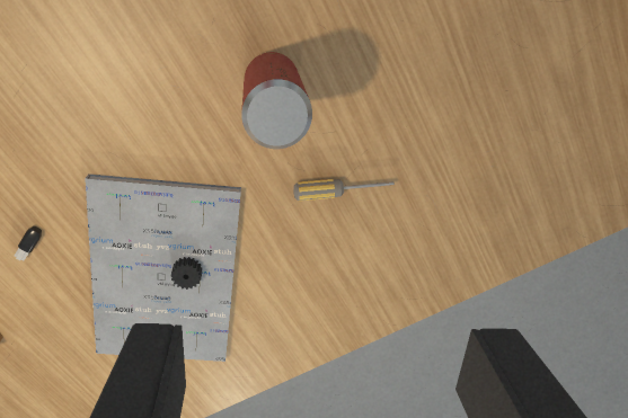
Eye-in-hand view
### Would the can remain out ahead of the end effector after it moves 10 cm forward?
Yes

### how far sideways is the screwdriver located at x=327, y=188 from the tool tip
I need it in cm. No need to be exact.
Right by 5 cm

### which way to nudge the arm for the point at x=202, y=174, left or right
Left

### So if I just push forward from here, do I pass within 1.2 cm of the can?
No

